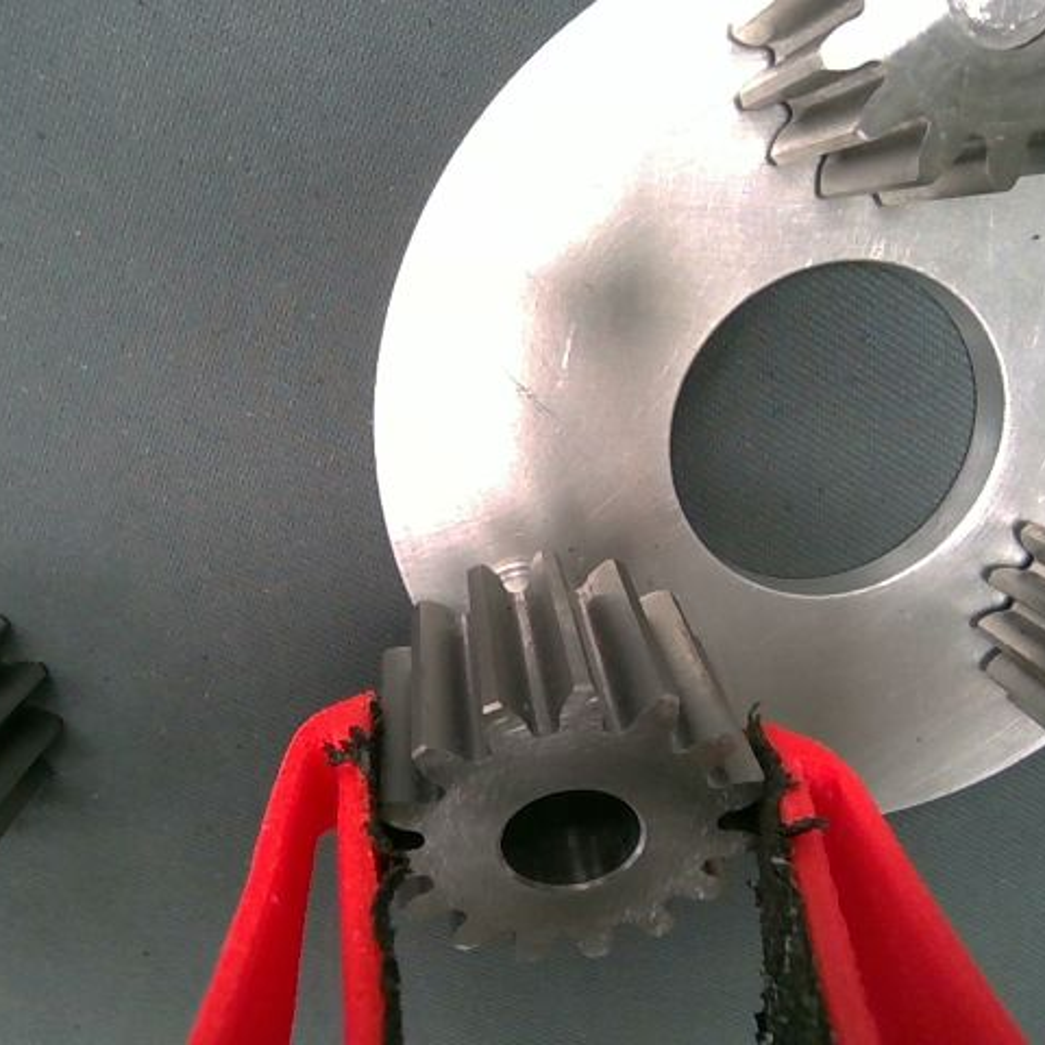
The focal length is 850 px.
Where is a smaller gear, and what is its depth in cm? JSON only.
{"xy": [567, 760], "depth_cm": 8.3}
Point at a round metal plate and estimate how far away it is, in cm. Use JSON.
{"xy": [610, 212], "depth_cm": 11.8}
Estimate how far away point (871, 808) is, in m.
0.08
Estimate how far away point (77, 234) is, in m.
0.12
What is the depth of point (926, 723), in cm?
14.6
